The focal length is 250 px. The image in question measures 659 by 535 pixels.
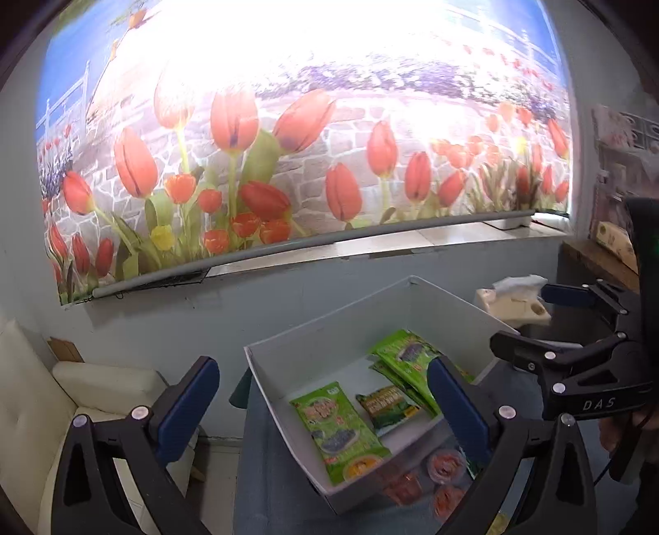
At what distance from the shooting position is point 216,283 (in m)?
0.489

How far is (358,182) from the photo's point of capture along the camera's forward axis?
0.404 m

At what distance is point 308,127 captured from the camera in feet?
1.130

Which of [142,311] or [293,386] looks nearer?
[293,386]

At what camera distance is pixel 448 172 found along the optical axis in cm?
41.4

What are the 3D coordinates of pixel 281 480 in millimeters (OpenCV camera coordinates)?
(-53, 241, 240)

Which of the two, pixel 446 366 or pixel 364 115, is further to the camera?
pixel 364 115

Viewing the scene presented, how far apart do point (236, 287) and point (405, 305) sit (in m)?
0.328

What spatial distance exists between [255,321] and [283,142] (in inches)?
14.33

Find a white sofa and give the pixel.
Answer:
[37, 412]

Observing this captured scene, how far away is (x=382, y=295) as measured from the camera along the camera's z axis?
0.382m

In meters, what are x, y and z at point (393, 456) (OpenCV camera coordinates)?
(0.053, 0.135, 0.160)

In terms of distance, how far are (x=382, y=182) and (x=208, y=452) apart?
111.1 centimetres

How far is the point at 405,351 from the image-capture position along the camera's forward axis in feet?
1.156

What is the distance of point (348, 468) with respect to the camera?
23.9 centimetres

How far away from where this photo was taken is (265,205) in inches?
15.67

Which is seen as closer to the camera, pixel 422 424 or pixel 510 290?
pixel 422 424

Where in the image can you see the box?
(284,428)

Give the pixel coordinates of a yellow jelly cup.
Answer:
[363,465]

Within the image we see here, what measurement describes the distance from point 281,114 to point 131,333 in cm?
64.2
